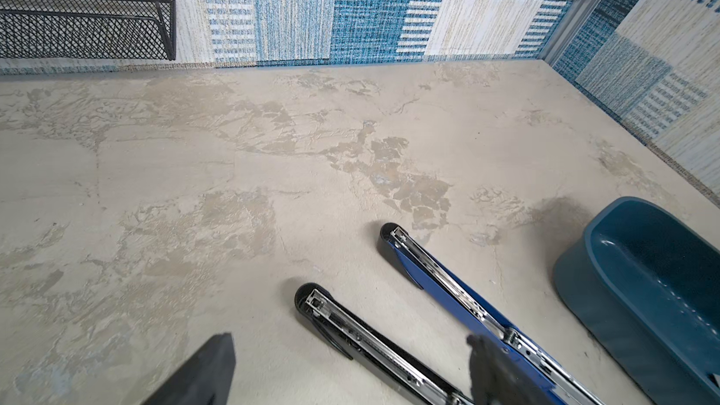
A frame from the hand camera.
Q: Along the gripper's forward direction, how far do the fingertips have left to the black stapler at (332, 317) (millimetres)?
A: It's 107mm.
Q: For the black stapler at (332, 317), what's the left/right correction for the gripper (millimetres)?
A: From here, 12mm to the left.
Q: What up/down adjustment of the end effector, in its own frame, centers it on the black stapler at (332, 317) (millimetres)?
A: It's 110mm down in the gripper's frame.
